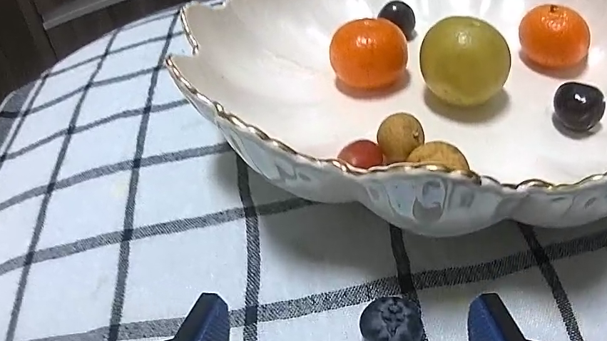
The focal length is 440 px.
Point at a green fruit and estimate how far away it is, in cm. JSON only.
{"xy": [466, 57], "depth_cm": 19.9}
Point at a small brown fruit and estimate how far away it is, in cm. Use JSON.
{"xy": [398, 135], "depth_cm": 19.0}
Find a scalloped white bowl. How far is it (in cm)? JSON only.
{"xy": [259, 76], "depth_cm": 24.0}
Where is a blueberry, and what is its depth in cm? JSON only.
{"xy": [390, 324], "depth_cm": 14.1}
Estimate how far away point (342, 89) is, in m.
0.247
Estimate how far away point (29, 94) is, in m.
0.294
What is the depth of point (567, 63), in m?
0.235
